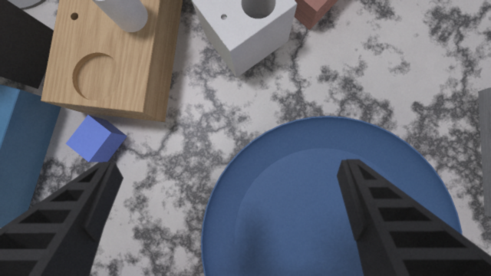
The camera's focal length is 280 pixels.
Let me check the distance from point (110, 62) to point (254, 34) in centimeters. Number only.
13.7
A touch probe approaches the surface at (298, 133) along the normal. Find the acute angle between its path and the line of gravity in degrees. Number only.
33
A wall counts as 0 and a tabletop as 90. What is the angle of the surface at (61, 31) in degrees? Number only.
90
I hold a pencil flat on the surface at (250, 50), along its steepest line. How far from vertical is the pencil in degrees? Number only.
0
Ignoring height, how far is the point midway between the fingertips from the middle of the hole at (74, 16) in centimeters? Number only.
20.8
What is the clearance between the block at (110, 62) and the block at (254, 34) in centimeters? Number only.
3.2
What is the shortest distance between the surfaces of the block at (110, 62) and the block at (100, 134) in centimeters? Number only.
0.5
